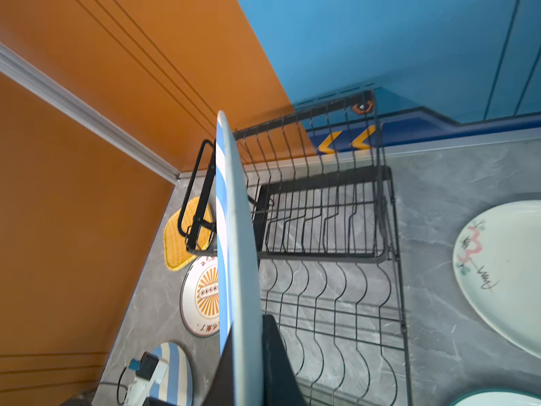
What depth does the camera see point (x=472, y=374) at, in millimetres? 335 millimetres
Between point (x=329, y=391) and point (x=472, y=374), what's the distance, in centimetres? 20.1 centimetres
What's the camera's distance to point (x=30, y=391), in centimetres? 57.3 centimetres
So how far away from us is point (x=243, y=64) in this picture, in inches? 17.0 inches
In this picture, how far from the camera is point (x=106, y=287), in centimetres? 71.7 centimetres
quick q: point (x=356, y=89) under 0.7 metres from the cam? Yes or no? yes
